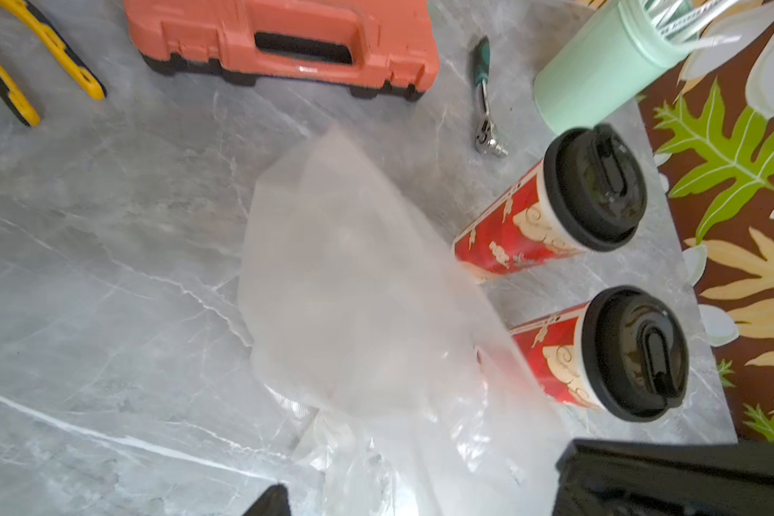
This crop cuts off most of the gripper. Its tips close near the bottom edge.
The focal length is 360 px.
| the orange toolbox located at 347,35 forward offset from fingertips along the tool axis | 0.360 meters. |
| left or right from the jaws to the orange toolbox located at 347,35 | Left. |
